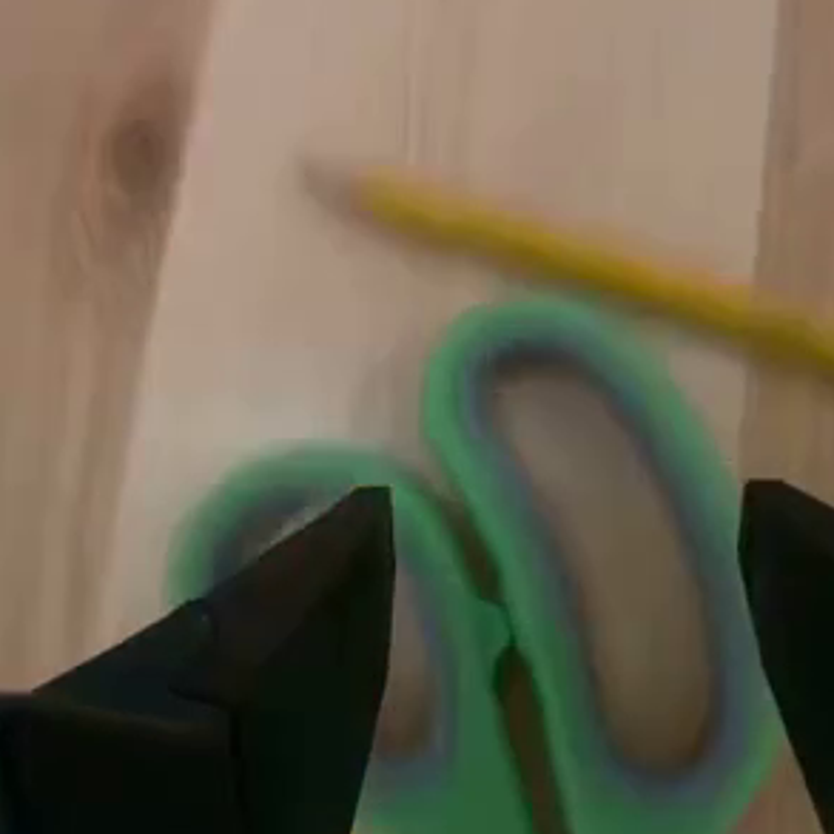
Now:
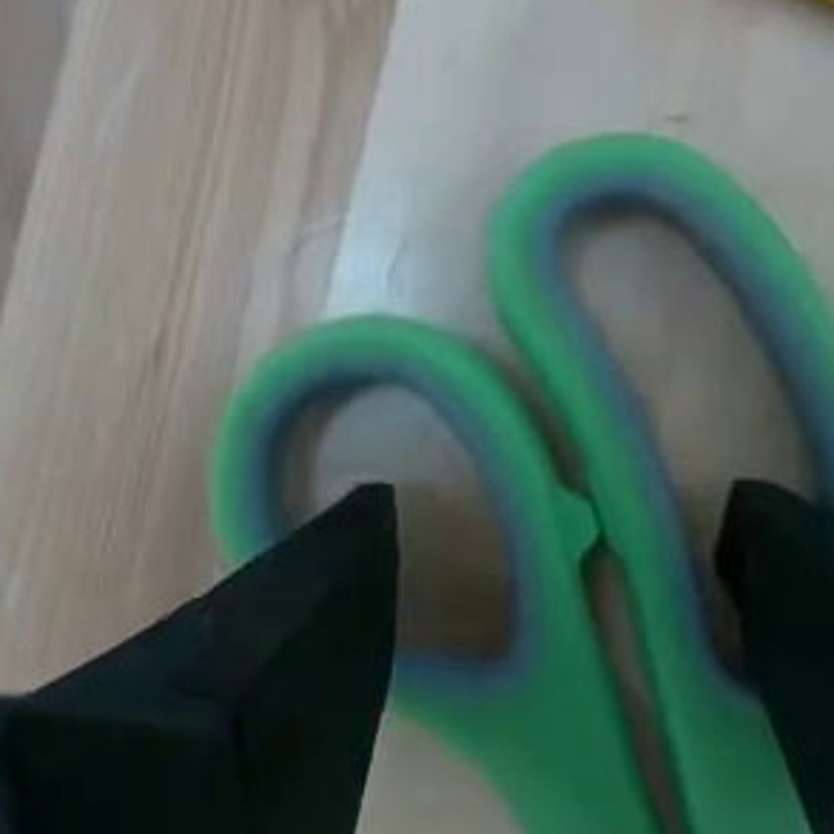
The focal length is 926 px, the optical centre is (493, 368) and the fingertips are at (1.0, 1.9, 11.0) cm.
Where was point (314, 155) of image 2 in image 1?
[97, 404]
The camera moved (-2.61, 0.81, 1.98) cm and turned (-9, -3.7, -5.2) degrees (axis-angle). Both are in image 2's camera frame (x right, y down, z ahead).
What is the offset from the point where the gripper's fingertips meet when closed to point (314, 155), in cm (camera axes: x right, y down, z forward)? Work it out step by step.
Match in image 1: (97, 404)
Lens distortion: small
Corrected for the turn = (97, 404) rotated by (9, 3.7, 5.2) degrees = (168, 226)
Disparity in x = 168 - 314 = -146 px
Pixels from centre = 168 - 493 = -325 px
Depth = (focal length * move right - pixels from centre * move ahead) / disparity = (926 * (-2.61) - (-325) * 1.98) / (-146) = (-2416.86 - (-643.5)) / (-146) = -1773.36 / (-146) = 12.1 cm
Right of the camera = (x - centre x) * depth / focal length = (314 - 493) * 12.1 / 926 = -2.3 cm
Down from the camera = (y - centre y) * depth / focal length = (155 - 368) * 12.1 / 926 = -2.8 cm
Offset = (right, down, depth) - fingertips = (-2.3, -2.8, 12.1) - (1.0, 1.9, 11.0) = (-3.3, -4.7, 1.1) cm
Between the fingers? no
